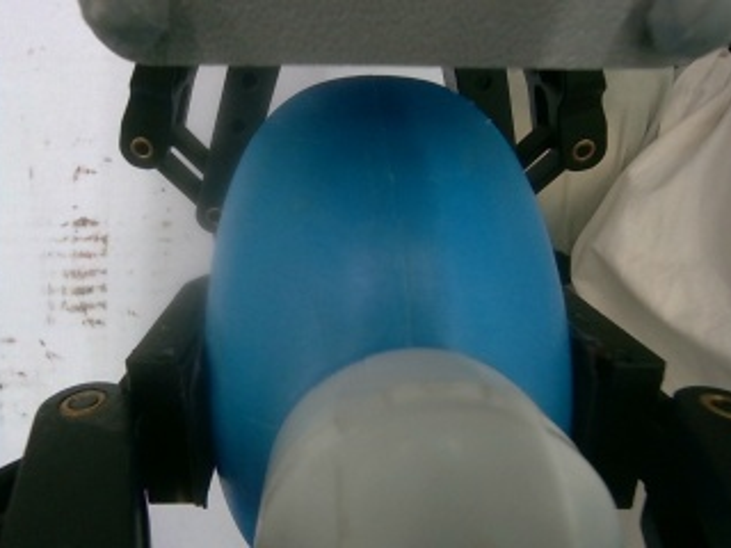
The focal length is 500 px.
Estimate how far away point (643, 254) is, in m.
0.385
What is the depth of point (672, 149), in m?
0.399
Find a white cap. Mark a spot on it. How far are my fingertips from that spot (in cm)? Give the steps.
Where the fingertips would meet: at (364, 307), depth ≈ 11.4 cm
White cap: at (423, 462), depth ≈ 5.0 cm
Ahead = object depth - fingertip depth = 5.0 - 11.4 = -6.4 cm
Right of the fingertips ≈ 0.1 cm
Down from the fingertips ≈ 1.1 cm
Distance = √(ahead² + right² + down²) = √((-6.4)² + 0.1² + 1.1²) = 6.5 cm
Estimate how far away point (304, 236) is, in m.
0.070
